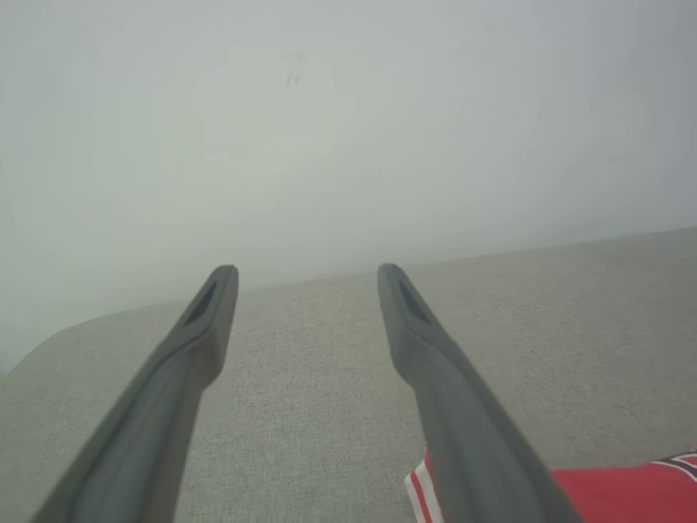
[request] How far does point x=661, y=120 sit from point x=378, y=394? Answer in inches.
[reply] Approx. 27.3 in.
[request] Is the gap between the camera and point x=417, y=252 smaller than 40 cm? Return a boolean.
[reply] False
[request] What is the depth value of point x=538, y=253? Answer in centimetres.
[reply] Approx. 47.6 cm.
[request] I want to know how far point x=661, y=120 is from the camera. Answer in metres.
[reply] Approx. 0.610 m.
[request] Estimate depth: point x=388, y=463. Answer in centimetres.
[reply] Approx. 24.0 cm.
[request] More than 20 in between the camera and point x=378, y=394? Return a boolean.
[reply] False
